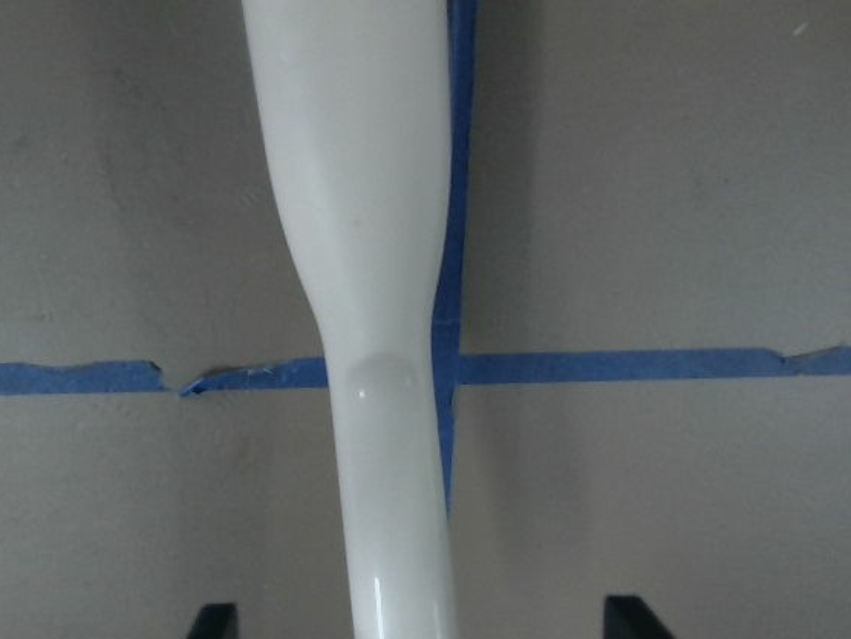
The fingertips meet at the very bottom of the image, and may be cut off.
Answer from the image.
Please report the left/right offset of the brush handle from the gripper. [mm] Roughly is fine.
14 millimeters left
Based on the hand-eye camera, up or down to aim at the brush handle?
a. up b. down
a. up
